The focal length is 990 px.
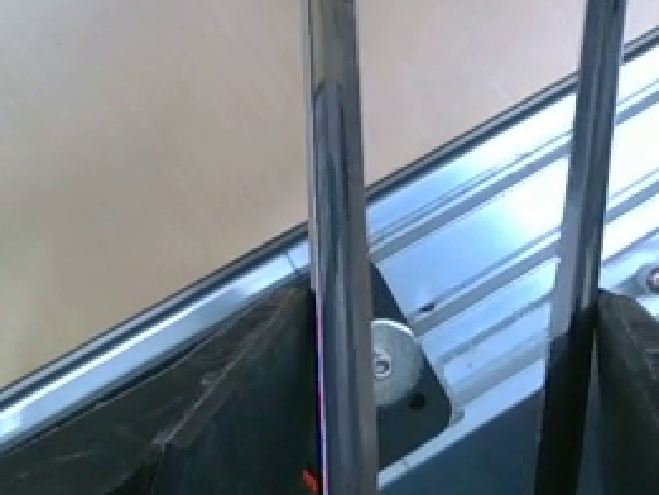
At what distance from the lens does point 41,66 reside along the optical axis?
0.990ft

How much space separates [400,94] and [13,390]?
0.490 feet

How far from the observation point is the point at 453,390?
0.341m

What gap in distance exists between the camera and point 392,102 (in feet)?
1.055

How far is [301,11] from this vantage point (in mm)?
307

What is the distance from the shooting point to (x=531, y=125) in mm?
331

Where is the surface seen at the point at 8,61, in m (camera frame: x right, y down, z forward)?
(-0.091, -0.054, 0.300)

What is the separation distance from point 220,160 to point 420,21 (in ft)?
0.254

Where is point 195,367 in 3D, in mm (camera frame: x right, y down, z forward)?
(-14, 13, 114)

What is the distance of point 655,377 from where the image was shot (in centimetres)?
10.2

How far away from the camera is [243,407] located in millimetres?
110

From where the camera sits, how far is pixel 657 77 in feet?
1.097

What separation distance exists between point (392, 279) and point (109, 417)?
0.778ft

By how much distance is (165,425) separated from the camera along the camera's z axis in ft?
0.318

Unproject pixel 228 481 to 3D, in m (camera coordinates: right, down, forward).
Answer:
(-0.010, 0.024, 0.105)

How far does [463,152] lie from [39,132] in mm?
131
